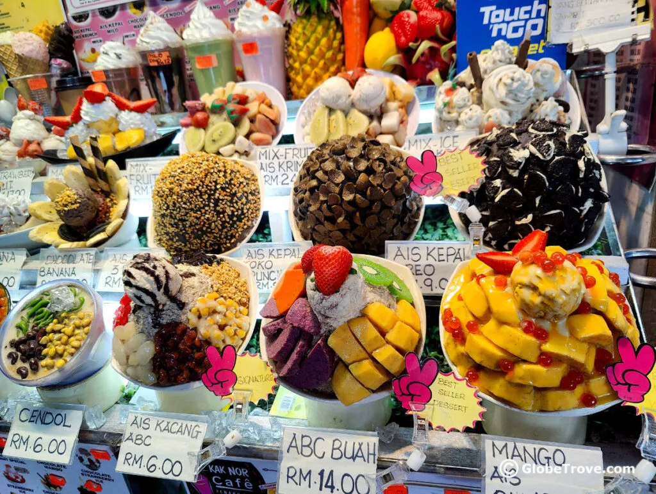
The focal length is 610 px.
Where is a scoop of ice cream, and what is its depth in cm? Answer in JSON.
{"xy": [547, 290], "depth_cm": 53.2}
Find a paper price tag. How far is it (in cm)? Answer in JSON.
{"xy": [161, 445], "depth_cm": 64.1}
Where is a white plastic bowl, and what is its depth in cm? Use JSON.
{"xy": [370, 404], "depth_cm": 62.9}
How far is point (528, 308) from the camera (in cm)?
54.9
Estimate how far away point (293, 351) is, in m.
0.611
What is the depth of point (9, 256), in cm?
90.8
